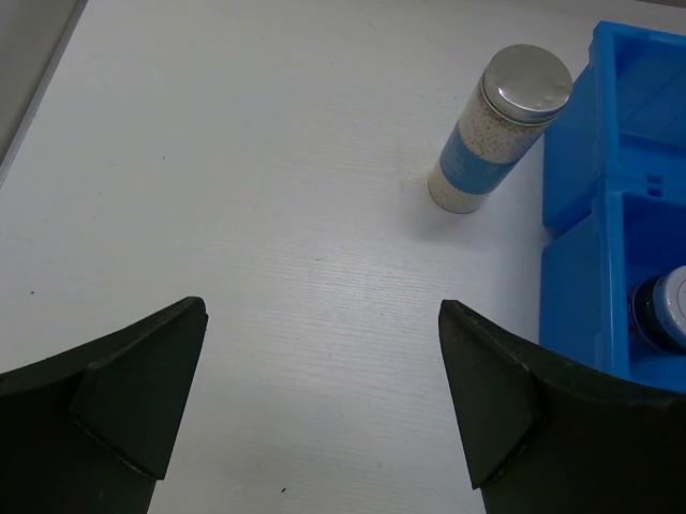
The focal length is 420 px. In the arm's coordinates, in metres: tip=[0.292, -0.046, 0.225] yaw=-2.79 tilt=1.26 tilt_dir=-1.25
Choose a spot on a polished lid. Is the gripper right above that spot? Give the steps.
Polished lid: at (527, 82)
Where the gripper would land: (305, 374)
Gap right in the picture ≈ 0.136 m
Gap up in the picture ≈ 0.170 m
Picture right, in the arm's axes = (cos(yaw), sin(yaw)) = (cos(-2.79), sin(-2.79)) = (-0.939, -0.344)
Picture up, in the arm's axes = (-sin(yaw), cos(yaw)) = (0.344, -0.939)
Move = gap right × picture right + gap up × picture up = 0.136 × (-0.939, -0.344) + 0.170 × (0.344, -0.939) = (-0.069, -0.206) m
Goal = tip + move = (0.292, -0.046) + (-0.069, -0.206) = (0.223, -0.252) m
Length of the move = √((-0.069)² + (-0.206)²) = 0.217 m
Lined up (within 0.02 m)? 0.217 ≥ 0.02, so no
